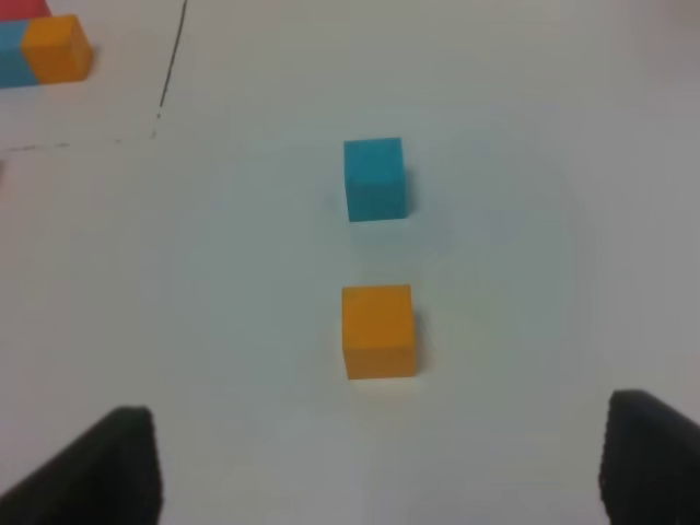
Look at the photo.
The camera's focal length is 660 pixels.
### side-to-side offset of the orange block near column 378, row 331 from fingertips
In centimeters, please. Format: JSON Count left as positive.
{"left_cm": -1.3}

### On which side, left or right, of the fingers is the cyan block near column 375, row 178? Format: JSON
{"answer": "right"}

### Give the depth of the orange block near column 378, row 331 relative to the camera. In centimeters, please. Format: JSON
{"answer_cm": 36.3}

